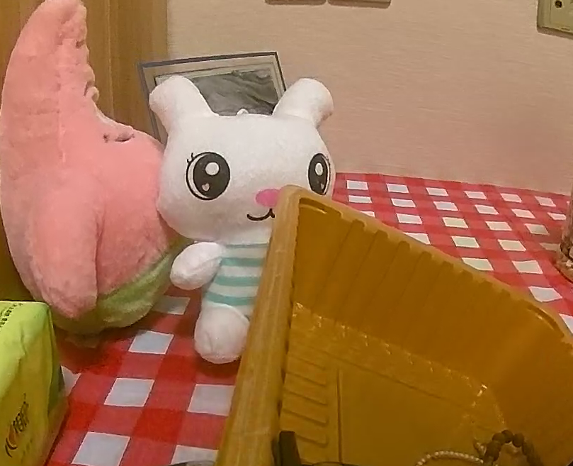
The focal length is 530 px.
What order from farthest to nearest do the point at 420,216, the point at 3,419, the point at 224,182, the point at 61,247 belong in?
the point at 420,216 → the point at 224,182 → the point at 61,247 → the point at 3,419

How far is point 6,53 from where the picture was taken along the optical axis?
349 mm

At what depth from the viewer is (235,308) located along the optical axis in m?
0.34

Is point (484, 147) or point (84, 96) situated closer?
point (84, 96)

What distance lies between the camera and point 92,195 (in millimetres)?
313

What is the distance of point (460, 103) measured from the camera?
0.73 metres

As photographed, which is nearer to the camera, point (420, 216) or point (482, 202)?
point (420, 216)

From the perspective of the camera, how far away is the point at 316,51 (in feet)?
2.37

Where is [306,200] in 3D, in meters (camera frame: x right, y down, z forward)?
(0.011, -0.019, 0.300)

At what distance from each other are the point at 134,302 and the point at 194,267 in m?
0.06

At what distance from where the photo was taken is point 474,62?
703mm

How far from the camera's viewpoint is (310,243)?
0.31 meters

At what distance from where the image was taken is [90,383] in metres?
0.33

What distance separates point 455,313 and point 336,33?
51.6 centimetres

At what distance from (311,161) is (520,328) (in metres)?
0.17

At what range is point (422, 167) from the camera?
0.77m

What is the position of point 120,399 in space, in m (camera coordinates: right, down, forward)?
(-0.107, 0.105, 0.315)

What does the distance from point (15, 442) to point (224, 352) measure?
147mm

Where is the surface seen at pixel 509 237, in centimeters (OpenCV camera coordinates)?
(26.1, 0.0, 58.3)

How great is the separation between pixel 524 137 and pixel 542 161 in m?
0.05

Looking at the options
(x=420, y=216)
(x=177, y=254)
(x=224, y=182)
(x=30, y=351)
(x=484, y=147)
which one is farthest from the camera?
(x=484, y=147)

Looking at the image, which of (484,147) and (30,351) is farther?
(484,147)

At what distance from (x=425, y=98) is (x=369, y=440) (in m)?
0.60
